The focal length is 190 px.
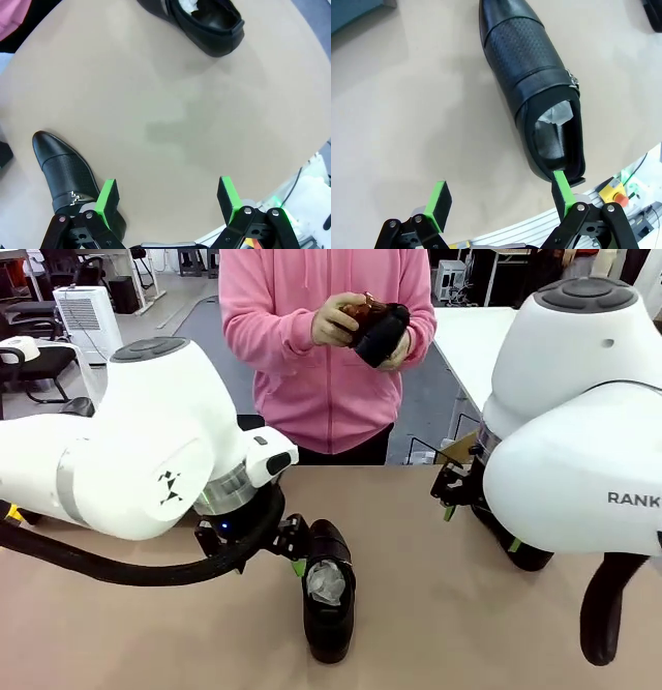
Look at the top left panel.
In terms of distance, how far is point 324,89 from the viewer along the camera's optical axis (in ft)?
0.944

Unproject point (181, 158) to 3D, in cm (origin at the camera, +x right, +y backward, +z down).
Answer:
(2.7, -32.8, 5.4)

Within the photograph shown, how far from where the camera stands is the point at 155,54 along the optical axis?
1.006 ft

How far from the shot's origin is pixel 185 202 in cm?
33.9

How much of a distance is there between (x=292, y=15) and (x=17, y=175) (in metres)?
0.737

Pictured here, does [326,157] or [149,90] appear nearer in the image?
[149,90]

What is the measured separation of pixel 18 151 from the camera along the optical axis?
1.162 feet

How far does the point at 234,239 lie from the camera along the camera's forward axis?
7.2 centimetres

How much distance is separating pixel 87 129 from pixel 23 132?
18.2 cm

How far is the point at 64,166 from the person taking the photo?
29.8 centimetres

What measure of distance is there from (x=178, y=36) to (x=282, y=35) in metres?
0.206

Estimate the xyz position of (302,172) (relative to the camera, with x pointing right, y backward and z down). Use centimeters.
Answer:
(39.5, -43.0, 12.8)

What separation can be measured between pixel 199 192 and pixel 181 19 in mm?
295

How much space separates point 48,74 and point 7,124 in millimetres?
186

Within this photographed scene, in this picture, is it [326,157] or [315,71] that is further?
[326,157]

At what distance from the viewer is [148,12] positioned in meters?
0.296

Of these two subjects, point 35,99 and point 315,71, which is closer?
point 315,71

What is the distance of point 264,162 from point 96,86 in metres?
0.342

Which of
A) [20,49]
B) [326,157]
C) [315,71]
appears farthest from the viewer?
[326,157]

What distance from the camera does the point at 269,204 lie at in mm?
455

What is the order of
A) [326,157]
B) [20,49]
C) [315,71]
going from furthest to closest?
[326,157] → [20,49] → [315,71]

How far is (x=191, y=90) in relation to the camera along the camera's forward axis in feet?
1.021

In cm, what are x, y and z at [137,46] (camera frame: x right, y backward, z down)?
(-5.0, -30.7, -14.4)
